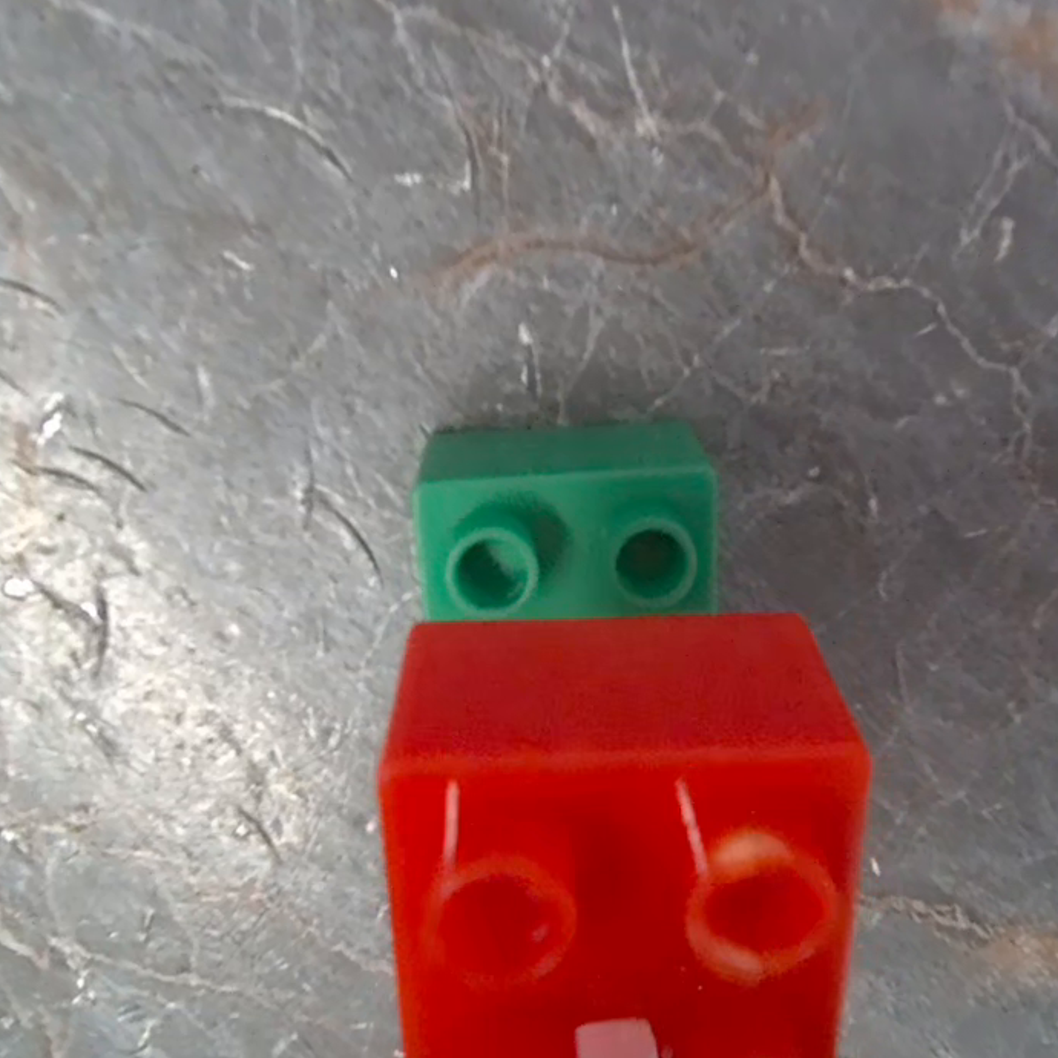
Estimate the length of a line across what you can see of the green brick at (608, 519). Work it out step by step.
True size ≈ 3.2 cm
Edge pixels: (414, 526), (717, 516)
Size in pixels = √((717 − 414)² + (526 − 516)²) = 303 px
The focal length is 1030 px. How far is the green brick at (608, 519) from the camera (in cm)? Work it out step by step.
Distance from the camera = focal length × true size ÷ size in pixels = 1030 × 3.2 ÷ 303 = 10.9 cm
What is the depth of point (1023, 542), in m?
0.133
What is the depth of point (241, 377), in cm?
11.9
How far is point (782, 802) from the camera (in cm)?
7.1
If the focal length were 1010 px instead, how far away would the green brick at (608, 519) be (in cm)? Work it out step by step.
Distance from the camera = focal length × true size ÷ size in pixels = 1010 × 3.2 ÷ 303 = 10.7 cm
